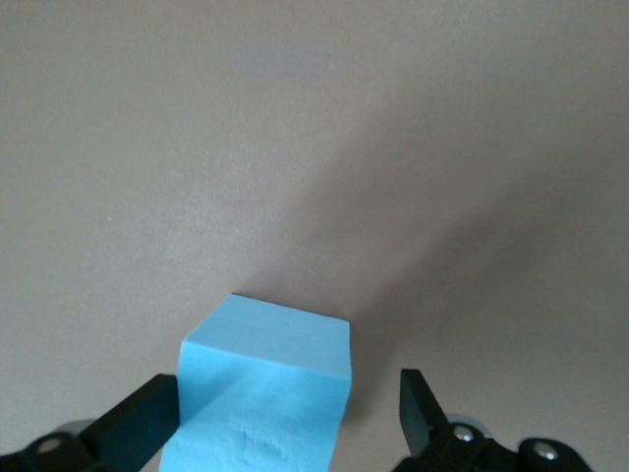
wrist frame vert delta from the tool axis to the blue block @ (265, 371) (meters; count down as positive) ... -0.015
